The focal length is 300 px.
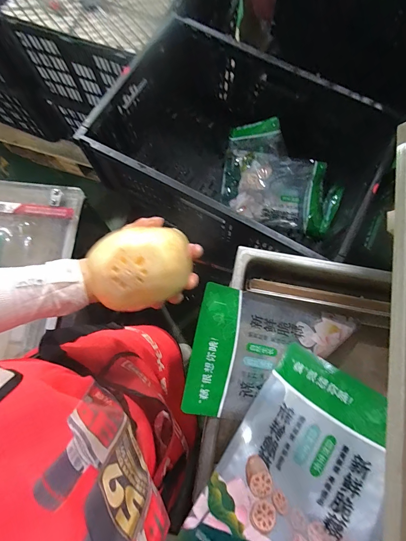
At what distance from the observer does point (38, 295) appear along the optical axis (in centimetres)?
36.0

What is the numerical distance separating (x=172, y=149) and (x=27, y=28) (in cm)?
55.0

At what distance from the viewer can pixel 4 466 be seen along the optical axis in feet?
0.57

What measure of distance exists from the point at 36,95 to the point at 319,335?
132.3 cm

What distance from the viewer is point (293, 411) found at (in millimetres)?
414

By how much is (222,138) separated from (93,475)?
84.7cm

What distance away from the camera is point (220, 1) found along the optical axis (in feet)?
3.32

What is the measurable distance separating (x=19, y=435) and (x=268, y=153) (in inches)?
30.02

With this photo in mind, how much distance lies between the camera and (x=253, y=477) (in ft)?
1.16

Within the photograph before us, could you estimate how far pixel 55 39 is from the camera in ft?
3.00

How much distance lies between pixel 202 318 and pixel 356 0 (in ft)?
2.41

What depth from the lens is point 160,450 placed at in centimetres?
40.8

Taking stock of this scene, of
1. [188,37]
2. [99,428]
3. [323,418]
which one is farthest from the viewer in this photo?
[188,37]

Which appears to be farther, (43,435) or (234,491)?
(234,491)

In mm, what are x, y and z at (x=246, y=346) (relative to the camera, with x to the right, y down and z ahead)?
(72, 124, 478)

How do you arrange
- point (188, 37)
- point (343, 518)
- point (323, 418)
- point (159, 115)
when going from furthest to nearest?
point (159, 115)
point (188, 37)
point (323, 418)
point (343, 518)

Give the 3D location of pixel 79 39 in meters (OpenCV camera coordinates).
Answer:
(-0.346, -0.652, 0.883)

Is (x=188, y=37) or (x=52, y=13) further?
(x=52, y=13)

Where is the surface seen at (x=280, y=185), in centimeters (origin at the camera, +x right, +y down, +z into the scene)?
(20.4, -22.0, 77.8)

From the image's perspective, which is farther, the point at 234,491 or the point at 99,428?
the point at 234,491

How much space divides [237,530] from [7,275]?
39.2 centimetres

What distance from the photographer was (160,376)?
0.63 m

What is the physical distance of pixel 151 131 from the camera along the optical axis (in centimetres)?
84.6
